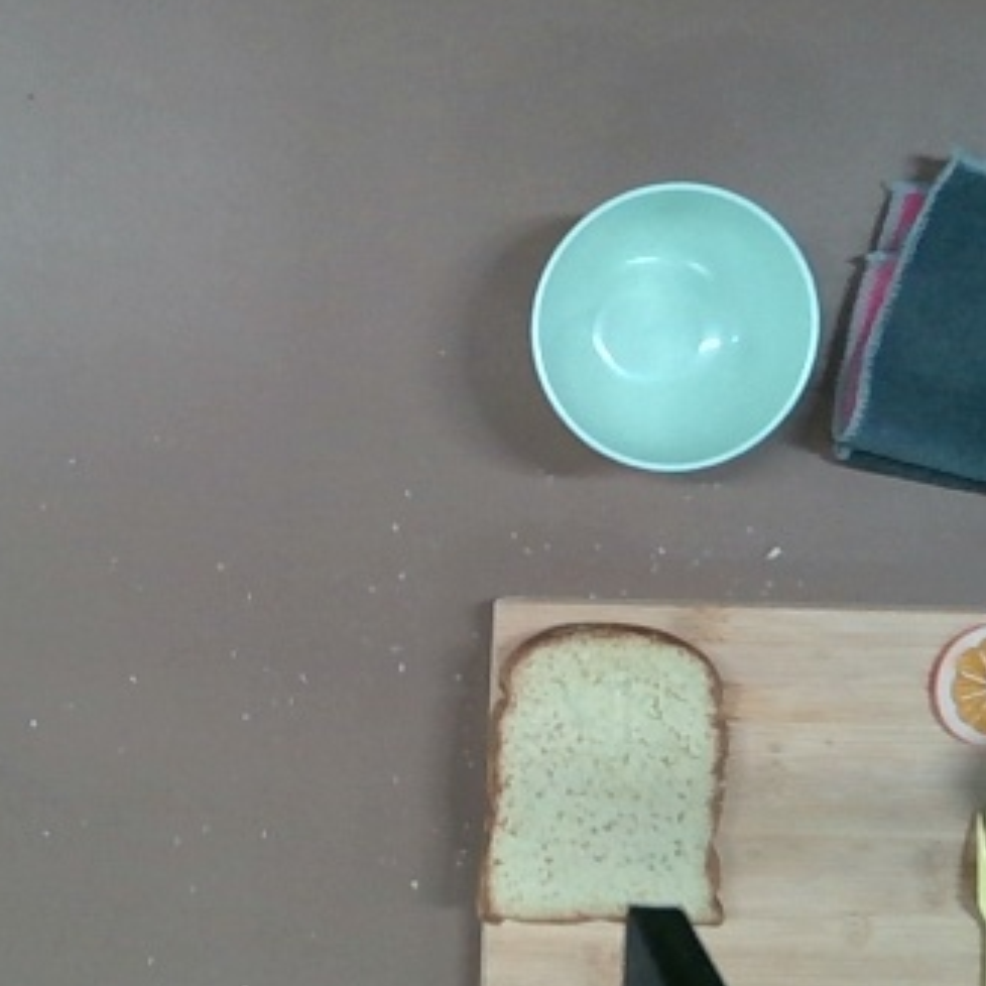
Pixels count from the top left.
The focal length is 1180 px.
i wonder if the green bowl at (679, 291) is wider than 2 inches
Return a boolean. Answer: true
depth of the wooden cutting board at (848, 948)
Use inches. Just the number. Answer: 22.0
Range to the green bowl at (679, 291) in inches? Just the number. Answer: 20.5
